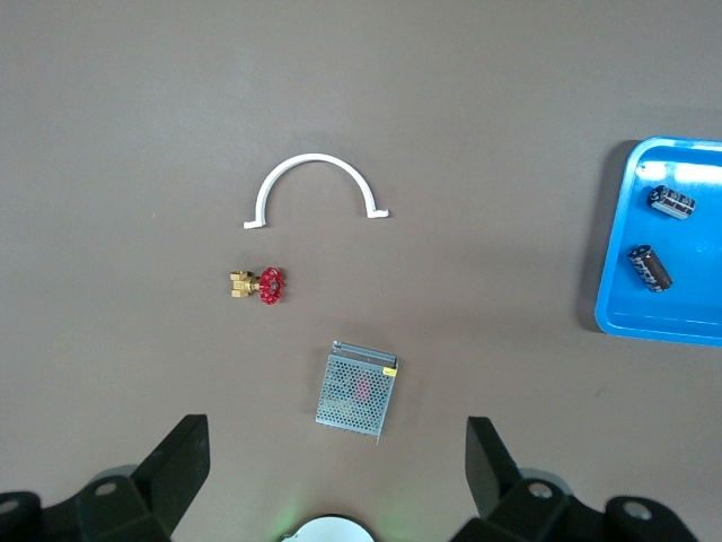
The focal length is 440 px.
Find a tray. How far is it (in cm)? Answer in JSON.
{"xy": [683, 313], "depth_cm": 61.2}
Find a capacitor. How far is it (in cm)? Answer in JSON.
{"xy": [650, 270], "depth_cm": 57.7}
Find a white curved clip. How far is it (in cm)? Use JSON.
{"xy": [375, 213], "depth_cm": 58.8}
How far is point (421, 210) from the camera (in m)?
0.608
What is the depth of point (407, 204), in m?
0.608
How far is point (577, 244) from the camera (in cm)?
60.4
